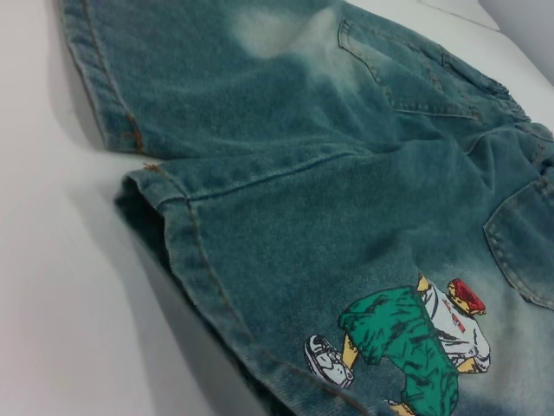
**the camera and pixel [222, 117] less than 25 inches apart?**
yes

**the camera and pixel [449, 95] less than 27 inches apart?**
yes

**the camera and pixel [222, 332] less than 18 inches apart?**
yes

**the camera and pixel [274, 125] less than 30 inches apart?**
yes

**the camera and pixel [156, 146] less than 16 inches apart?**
yes

